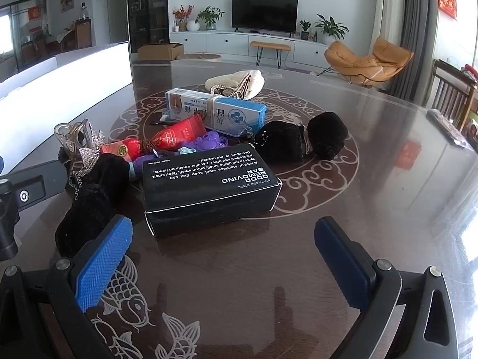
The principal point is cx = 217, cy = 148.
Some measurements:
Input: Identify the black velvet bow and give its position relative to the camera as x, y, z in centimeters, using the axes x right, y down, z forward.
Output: (5.8, -1.2, 20.0)
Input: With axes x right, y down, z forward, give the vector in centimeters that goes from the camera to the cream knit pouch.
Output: (2.6, -10.4, 30.9)
